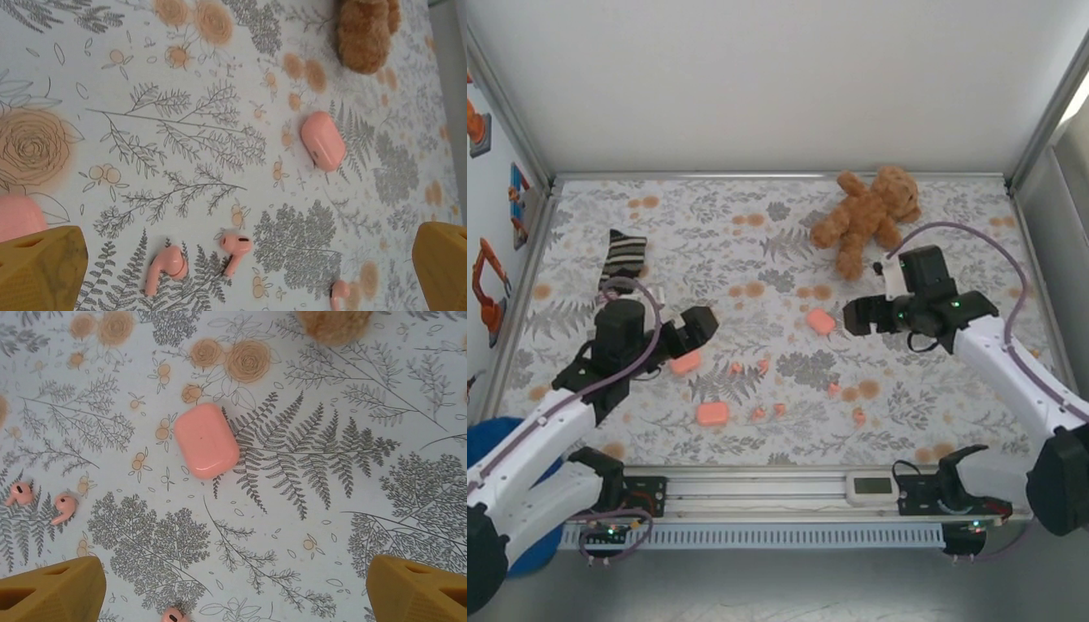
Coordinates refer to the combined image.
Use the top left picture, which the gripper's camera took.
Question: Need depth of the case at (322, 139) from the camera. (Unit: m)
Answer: 0.333 meters.

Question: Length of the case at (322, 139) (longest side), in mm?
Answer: Somewhere around 60 millimeters.

